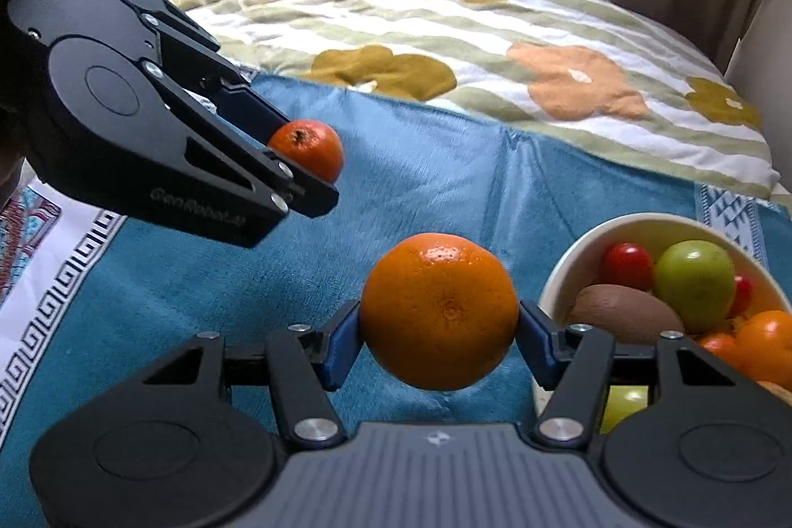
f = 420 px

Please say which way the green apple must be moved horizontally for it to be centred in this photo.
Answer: Left.
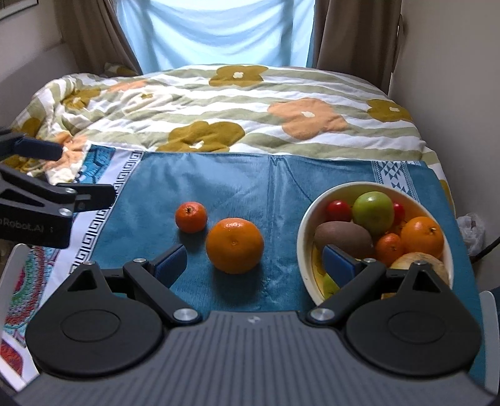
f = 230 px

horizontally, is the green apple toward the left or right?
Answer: Right.
